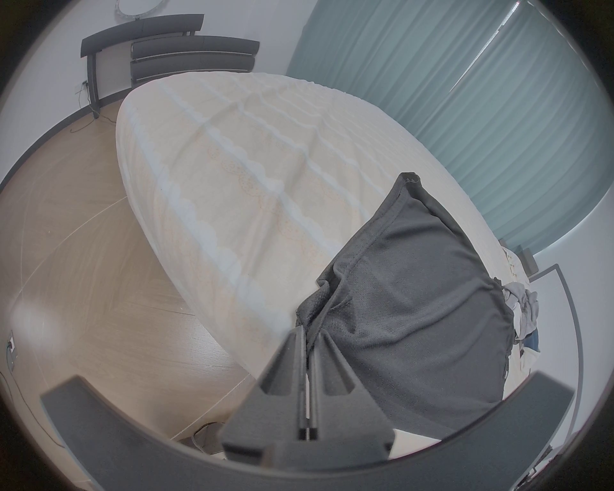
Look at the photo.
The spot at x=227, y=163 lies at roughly 14.4 centimeters from the camera.
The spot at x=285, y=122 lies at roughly 22.8 centimeters from the camera.
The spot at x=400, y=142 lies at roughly 52.3 centimeters from the camera.
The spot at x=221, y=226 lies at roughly 11.8 centimeters from the camera.
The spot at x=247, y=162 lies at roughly 15.2 centimeters from the camera.
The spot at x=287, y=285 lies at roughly 11.7 centimeters from the camera.
